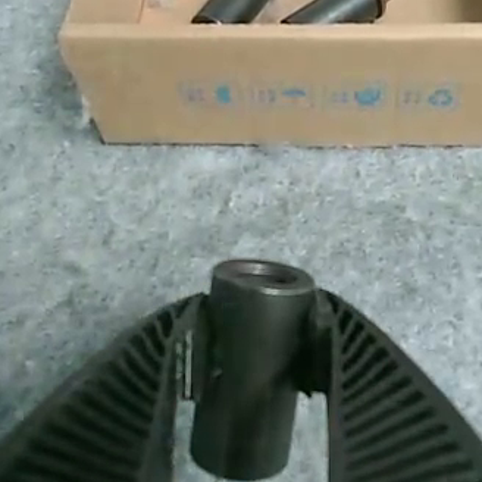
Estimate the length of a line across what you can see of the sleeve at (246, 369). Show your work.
Actual size ≈ 2.0 cm
Edge pixels: (203, 363), (311, 379)
Apparent size = sqrt((311 - 203)^2 + (379 - 363)^2) = 109 px
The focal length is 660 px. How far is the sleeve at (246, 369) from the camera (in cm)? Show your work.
Depth = focal length * actual size / apparent size = 660 * 2.0 / 109 = 12.1 cm
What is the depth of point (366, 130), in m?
0.211
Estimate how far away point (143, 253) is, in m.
0.204
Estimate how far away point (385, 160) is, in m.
0.219
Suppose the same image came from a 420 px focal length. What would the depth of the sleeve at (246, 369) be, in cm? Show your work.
Depth = focal length * actual size / apparent size = 420 * 2.0 / 109 = 7.7 cm
